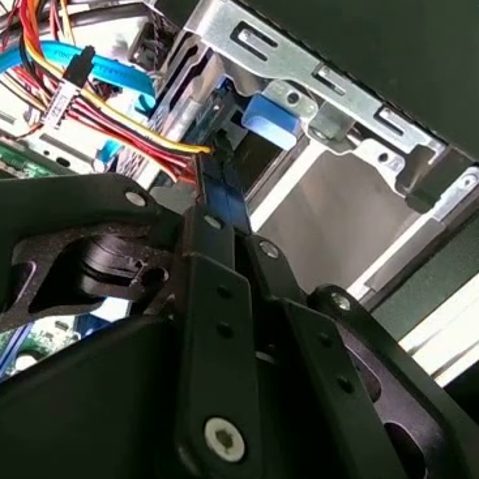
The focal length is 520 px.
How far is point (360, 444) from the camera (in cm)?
7.4
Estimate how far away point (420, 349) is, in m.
0.399
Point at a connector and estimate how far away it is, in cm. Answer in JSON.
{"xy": [80, 67], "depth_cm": 13.9}
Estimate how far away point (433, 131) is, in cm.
13.9
